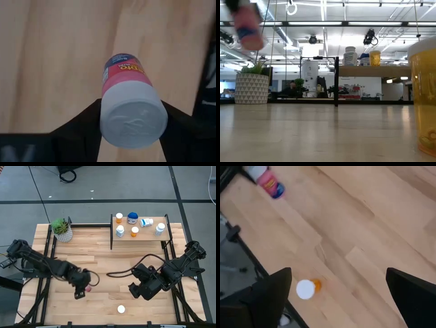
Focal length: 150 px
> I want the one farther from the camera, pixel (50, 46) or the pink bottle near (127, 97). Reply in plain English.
Pixel (50, 46) lies farther out.
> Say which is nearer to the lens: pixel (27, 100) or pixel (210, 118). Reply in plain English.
It's pixel (27, 100).
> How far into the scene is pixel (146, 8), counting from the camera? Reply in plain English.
Roughly 0.262 meters.
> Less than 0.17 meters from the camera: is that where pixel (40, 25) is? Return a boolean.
false
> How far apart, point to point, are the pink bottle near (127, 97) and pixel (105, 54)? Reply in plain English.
roughly 0.185 meters
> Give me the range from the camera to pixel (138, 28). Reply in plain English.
Maybe 0.262 meters.
